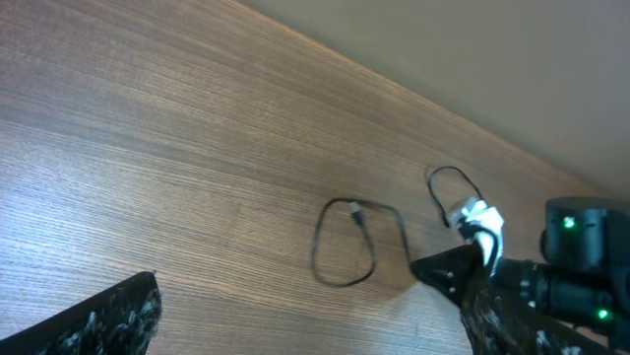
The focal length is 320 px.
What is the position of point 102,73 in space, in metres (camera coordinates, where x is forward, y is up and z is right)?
(0.345, 0.114, -0.232)

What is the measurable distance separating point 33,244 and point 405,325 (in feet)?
1.344

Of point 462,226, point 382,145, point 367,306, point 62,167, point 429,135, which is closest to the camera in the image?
point 62,167

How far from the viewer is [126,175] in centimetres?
32.5

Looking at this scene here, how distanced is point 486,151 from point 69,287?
0.641m

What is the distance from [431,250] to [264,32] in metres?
0.399

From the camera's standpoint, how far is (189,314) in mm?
313

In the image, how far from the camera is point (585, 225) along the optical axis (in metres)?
0.283

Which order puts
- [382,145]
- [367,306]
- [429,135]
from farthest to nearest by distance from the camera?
[429,135] > [382,145] > [367,306]

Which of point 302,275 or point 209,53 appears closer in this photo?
point 302,275

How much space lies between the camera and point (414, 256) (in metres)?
0.452

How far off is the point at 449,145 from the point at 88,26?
538 millimetres

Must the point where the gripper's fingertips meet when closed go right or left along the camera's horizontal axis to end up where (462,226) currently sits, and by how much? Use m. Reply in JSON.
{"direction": "right", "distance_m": 0.163}

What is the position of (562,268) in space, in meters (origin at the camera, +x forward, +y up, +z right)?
(0.307, -0.088, 0.240)

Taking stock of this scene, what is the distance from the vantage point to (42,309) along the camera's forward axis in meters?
0.268

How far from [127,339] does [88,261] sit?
266 millimetres

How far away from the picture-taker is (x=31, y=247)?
277 mm

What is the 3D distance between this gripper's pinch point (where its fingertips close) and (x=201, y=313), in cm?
27.0

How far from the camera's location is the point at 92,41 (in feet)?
1.146

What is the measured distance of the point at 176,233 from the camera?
1.081 feet

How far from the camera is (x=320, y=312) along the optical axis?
37.0 centimetres

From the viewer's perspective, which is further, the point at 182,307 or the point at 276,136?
the point at 276,136

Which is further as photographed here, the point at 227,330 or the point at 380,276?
the point at 380,276

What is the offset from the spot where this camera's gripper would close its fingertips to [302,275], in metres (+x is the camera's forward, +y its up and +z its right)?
(0.278, -0.080, -0.014)

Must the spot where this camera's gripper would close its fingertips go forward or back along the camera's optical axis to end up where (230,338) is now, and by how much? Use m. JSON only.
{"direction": "forward", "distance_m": 0.227}

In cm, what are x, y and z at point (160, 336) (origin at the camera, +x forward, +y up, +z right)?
(29.7, -14.9, -14.5)

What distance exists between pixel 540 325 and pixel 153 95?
39.6cm
